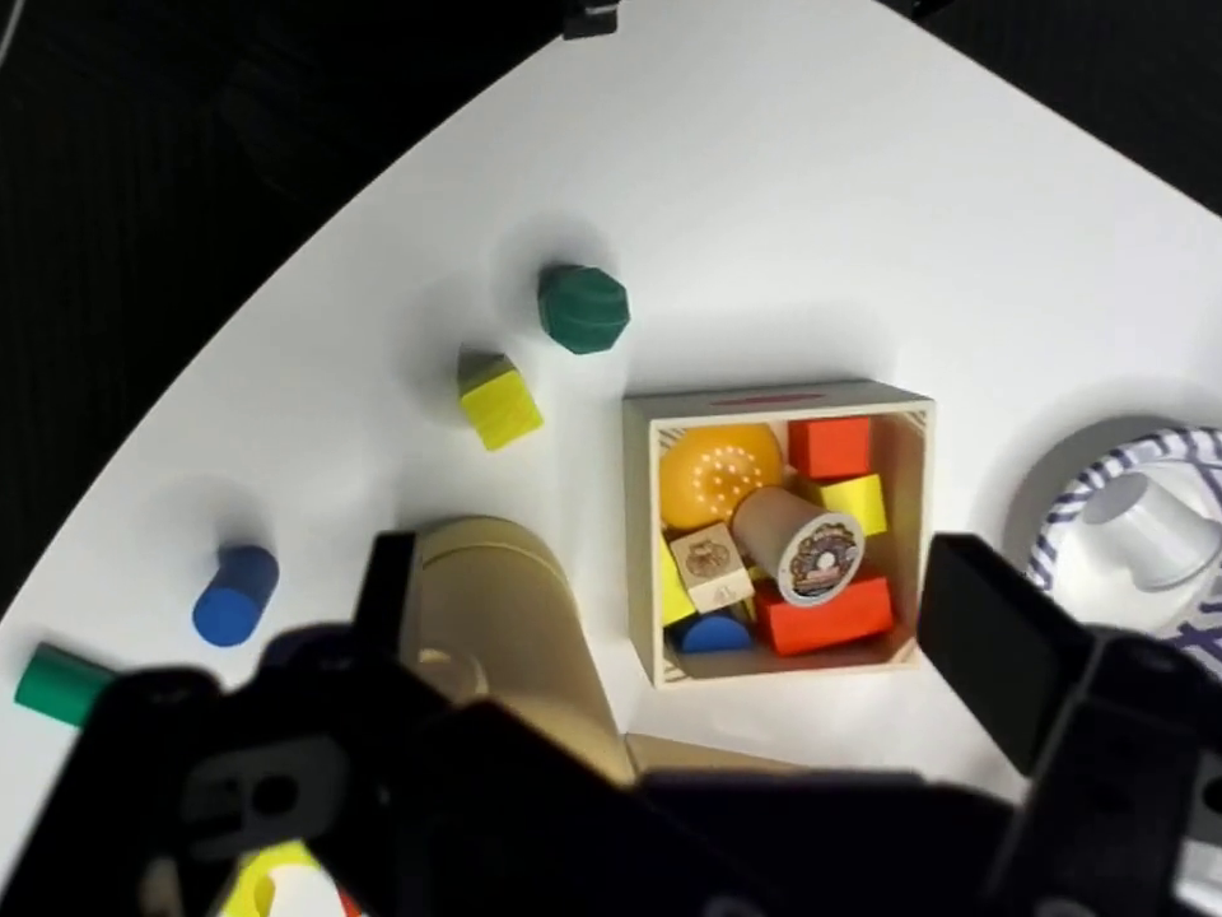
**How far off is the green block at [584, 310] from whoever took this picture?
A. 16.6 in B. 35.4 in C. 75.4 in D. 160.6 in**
A.

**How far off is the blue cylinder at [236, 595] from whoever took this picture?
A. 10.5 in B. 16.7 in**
B.

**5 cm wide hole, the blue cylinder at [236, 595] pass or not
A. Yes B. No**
A.

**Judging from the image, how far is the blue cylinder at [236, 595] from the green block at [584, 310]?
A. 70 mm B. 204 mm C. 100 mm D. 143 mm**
B.

